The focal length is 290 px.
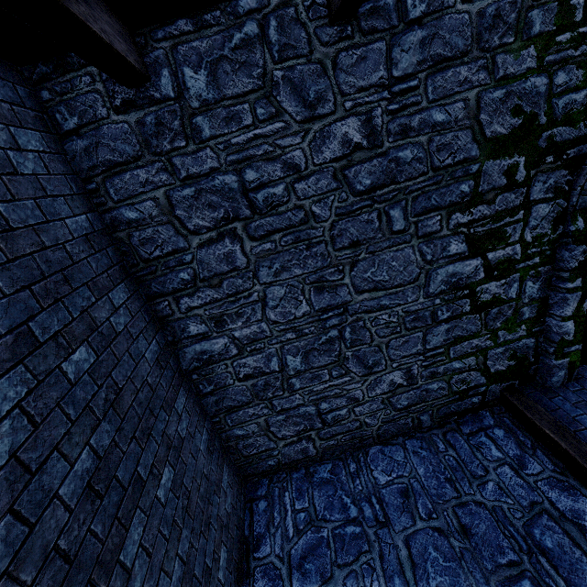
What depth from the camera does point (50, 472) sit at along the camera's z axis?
1801 millimetres

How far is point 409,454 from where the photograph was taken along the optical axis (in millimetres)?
4645

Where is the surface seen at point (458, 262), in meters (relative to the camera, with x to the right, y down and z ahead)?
(2.17, -0.40, 3.87)

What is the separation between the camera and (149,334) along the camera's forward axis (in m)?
3.40

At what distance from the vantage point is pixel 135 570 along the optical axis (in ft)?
7.20

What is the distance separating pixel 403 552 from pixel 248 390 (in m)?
2.75

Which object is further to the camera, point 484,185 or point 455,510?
point 455,510

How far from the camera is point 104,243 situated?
10.1 feet

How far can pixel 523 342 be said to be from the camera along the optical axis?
4.49 meters

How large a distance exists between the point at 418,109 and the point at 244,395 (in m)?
4.19

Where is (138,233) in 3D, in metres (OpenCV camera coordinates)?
(-1.74, -0.67, 3.29)

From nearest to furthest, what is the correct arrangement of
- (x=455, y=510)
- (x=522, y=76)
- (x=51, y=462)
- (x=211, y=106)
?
(x=51, y=462), (x=211, y=106), (x=522, y=76), (x=455, y=510)

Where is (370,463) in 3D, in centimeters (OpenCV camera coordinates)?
(122, 272, 469)

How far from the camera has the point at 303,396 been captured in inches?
174

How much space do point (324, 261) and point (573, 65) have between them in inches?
132

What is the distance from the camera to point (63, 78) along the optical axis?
2717mm

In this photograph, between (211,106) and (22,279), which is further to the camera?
(211,106)

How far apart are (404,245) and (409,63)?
6.17ft

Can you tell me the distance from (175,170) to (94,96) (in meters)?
0.91

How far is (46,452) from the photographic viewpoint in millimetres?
1811

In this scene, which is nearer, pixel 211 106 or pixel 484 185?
pixel 211 106

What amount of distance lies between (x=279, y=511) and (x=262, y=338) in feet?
8.92

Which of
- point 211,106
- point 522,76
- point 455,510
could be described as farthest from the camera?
point 455,510
